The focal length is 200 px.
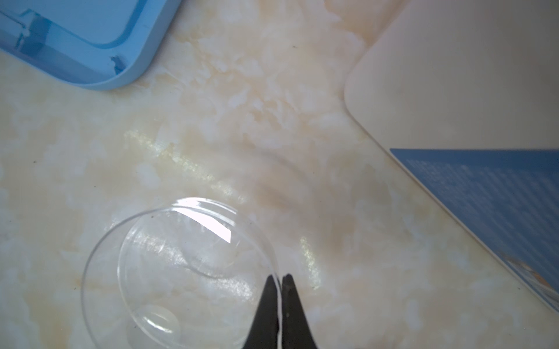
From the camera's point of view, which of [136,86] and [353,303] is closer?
[136,86]

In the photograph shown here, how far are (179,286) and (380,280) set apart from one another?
15.1 cm

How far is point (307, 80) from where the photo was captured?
138mm

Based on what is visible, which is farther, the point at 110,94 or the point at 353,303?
the point at 353,303

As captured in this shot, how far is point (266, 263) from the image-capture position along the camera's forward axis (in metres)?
0.14

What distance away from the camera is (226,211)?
141mm

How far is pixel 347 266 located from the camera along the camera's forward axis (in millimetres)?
152

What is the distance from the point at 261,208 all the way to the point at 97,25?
0.15 meters

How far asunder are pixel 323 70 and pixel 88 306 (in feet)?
0.75

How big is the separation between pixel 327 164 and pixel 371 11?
0.10 m

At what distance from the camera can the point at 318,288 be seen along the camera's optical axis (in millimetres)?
152

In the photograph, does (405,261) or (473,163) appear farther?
(405,261)

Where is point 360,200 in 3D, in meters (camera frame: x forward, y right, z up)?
(0.148, 0.063, -0.018)

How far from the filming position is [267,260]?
0.14 metres

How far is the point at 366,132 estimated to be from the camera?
14.4 cm

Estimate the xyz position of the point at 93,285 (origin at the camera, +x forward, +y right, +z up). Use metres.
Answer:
(0.137, -0.129, -0.073)

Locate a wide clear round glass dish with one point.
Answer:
(181, 271)

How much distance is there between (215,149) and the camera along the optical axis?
13.8 cm
